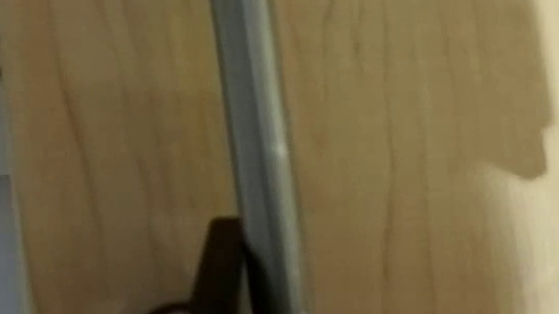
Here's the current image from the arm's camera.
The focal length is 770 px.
1. What distance separates the handle at (253,83) from the camera? Use a full sentence.
The handle at (253,83) has a depth from the camera of 14.3 centimeters.
2. how far away is the spot at pixel (267,139) from the camera in this shot
Use a full sentence.
Relative to the camera, the spot at pixel (267,139) sits at a depth of 14.2 centimeters.
3. Camera distance of the spot at pixel (440,206)? Use a full sentence.
The image puts the spot at pixel (440,206) at a depth of 18.7 centimeters.
4. closer one? the spot at pixel (522,228) / the spot at pixel (85,234)
Use a full sentence.
Between the spot at pixel (522,228) and the spot at pixel (85,234), the lens is nearest to the spot at pixel (85,234).
5. Report the depth value at the spot at pixel (306,186). Use a full sentence.
The spot at pixel (306,186) lies at roughly 17.7 centimeters from the camera.
6. Camera-to-spot at pixel (171,14) range? Use a full sentence.
Measured from the camera, the spot at pixel (171,14) is 16.9 centimeters away.
7. Calculate the distance from the spot at pixel (306,186) to the handle at (253,83). Use a full sentence.
Measured point to point, the spot at pixel (306,186) and the handle at (253,83) are 4.1 centimeters apart.
